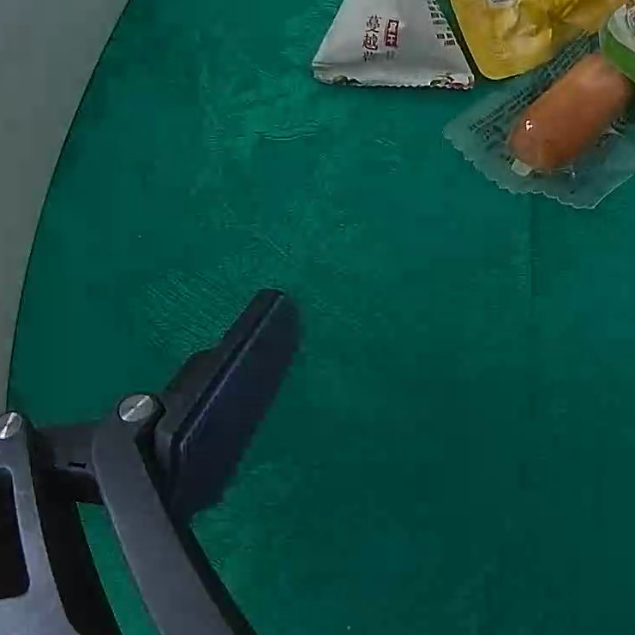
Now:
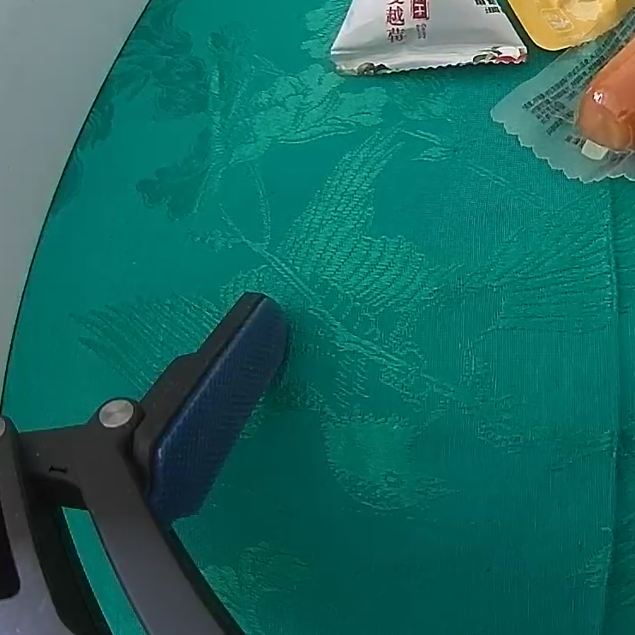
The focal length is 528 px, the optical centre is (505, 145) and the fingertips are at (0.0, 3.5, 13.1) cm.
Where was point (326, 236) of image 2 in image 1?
[306, 225]
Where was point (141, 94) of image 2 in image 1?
[135, 79]
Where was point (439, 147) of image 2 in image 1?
[399, 155]
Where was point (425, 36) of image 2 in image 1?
[392, 59]
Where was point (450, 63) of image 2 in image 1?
[411, 84]
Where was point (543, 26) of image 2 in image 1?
[489, 57]
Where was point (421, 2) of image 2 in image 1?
[393, 34]
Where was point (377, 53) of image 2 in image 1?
[351, 69]
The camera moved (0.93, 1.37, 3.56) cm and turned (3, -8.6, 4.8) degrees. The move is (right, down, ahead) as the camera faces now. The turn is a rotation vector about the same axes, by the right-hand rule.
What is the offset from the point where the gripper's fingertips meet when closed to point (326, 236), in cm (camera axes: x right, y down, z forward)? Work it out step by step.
In image 1: (306, 225)
Lens distortion: small
Corrected for the turn = (306, 225) rotated by (-3, 8.6, -4.8) degrees = (399, 262)
Parallax in x = 399 - 326 = 73 px
Pixels from centre = 399 - 505 = -106 px
Depth = (focal length * move right - pixels from centre * move ahead) / parallax = (528 * 0.93 - (-106) * 3.56) / 73 = (491.04 - (-377.36)) / 73 = 868.4 / 73 = 11.9 cm
Right of the camera ≈ -4.2 cm
Down from the camera ≈ 2.2 cm
From the fingertips = (right, down, depth) - fingertips = (-4.2, 2.2, 11.9) - (0.0, 3.5, 13.1) = (-4.2, -1.3, -1.2) cm
Between the fingers? maybe
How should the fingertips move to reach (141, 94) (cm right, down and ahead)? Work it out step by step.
In image 1: (135, 79)
Lens distortion: too large to triangulate
Estimated depth ≈ 15.7 cm
Right of the camera ≈ -13.1 cm
Down from the camera ≈ -1.8 cm
From the fingertips = (right, down, depth) - fingertips = (-13.1, -1.8, 15.7) - (0.0, 3.5, 13.1) = (-13.1, -5.3, 2.6) cm
Between the fingers? no
